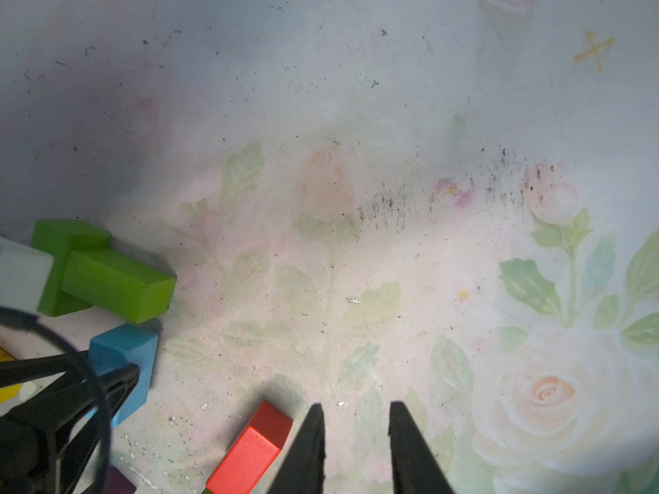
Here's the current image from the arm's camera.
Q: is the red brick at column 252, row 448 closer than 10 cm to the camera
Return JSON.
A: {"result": false}
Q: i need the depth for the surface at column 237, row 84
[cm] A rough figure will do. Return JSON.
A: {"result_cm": 21}
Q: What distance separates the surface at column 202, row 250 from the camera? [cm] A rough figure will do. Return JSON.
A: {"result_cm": 23}
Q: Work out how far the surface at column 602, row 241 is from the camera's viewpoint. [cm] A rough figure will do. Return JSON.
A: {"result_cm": 18}
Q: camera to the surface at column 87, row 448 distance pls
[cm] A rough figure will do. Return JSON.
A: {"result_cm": 17}
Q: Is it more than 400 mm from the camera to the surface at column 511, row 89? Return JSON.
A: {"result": false}
